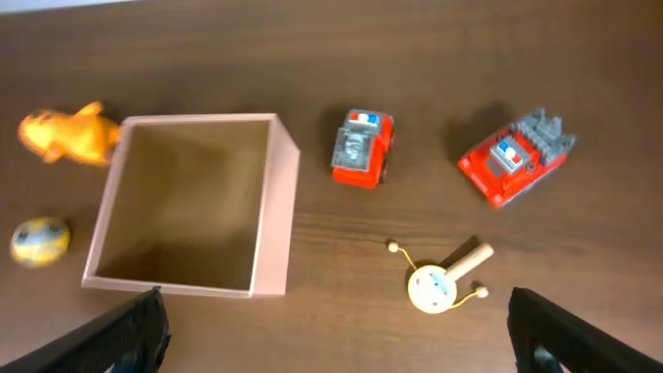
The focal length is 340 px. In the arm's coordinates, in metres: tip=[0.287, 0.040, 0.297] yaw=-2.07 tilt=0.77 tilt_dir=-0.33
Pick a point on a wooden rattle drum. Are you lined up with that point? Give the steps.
Wooden rattle drum: at (431, 284)
Where the gripper would land, going straight down: (372, 302)
Error right in the picture ≈ 0.064 m
Error up in the picture ≈ 0.019 m
Picture right, in the arm's axes = (cos(yaw), sin(yaw)) = (cos(-2.07), sin(-2.07)) = (-0.479, -0.878)
Picture up, in the arm's axes = (-sin(yaw), cos(yaw)) = (0.878, -0.479)
Move = error right · picture right + error up · picture up = 0.064 · (-0.479, -0.878) + 0.019 · (0.878, -0.479) = (-0.014, -0.065) m
New position = tip + move = (0.287, 0.040) + (-0.014, -0.065) = (0.273, -0.025) m
Distance to move = √((-0.014)² + (-0.065)²) = 0.066 m
Lined up (within 0.02 m)? 0.066 ≥ 0.02, so no
